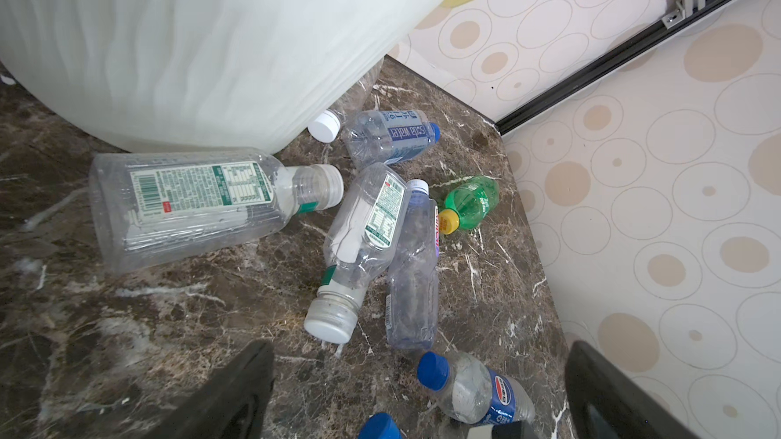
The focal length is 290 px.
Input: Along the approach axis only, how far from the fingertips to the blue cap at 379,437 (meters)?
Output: 0.06 m
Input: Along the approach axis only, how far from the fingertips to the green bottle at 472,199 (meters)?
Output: 0.32 m
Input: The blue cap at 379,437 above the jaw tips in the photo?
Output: No
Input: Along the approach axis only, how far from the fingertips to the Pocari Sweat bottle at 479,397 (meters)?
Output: 0.12 m
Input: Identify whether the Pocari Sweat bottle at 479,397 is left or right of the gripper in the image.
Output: Right
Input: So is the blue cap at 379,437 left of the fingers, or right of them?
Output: Left
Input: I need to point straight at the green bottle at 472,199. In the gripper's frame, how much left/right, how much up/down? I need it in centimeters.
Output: 8 cm to the right and 11 cm down
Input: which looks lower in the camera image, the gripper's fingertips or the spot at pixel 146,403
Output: The spot at pixel 146,403
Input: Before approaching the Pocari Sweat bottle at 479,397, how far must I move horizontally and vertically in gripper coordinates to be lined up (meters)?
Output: 0.06 m to the right and 0.22 m down
